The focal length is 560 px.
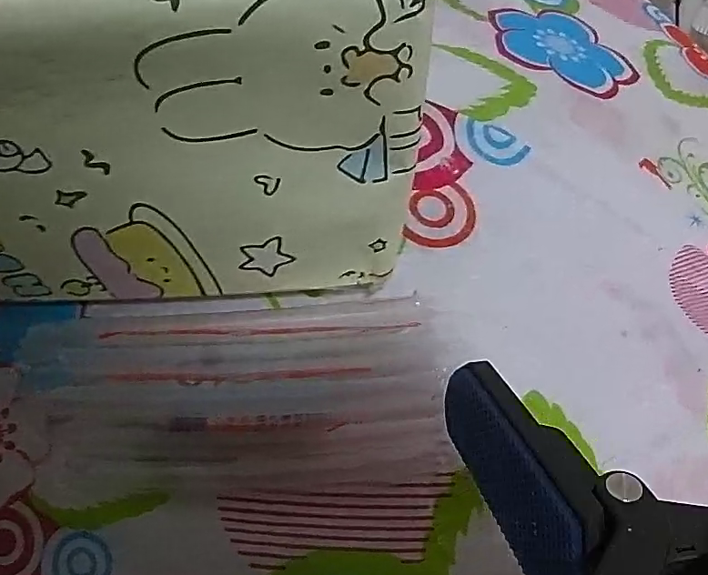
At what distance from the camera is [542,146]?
0.208 meters

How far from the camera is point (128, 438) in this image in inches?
5.10

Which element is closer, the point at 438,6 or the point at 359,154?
the point at 359,154

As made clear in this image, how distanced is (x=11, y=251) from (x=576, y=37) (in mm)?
284

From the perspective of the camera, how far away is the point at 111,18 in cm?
7.7

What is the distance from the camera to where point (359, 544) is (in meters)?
0.122

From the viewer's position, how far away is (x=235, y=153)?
0.356 feet

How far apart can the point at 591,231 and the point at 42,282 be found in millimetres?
176

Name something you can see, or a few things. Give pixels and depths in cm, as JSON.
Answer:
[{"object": "box", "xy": [72, 127], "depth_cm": 9.6}]

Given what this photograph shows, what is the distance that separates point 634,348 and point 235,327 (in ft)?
0.397

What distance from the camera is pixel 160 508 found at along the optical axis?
12.1cm

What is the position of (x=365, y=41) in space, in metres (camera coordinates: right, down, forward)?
(0.003, -0.042, 0.092)

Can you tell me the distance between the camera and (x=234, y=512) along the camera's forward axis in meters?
0.123

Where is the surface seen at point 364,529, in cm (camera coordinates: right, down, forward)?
(0.5, 5.7, 12.4)

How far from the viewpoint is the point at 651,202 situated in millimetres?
196

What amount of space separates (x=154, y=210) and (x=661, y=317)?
0.157 meters

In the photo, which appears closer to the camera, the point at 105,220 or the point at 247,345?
the point at 105,220

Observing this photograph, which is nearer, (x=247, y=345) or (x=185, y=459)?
(x=185, y=459)
